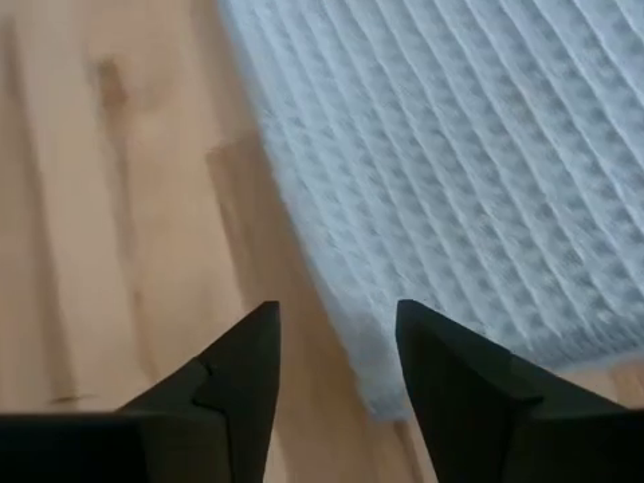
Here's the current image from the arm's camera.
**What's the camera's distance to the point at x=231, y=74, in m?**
0.165 m

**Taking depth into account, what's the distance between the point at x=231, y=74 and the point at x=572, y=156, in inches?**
4.7 in

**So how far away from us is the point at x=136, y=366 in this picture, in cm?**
16.7 cm

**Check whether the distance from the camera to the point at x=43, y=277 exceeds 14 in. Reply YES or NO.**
NO

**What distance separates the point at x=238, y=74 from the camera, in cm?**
16.4 cm

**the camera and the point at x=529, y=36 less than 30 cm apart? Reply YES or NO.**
YES

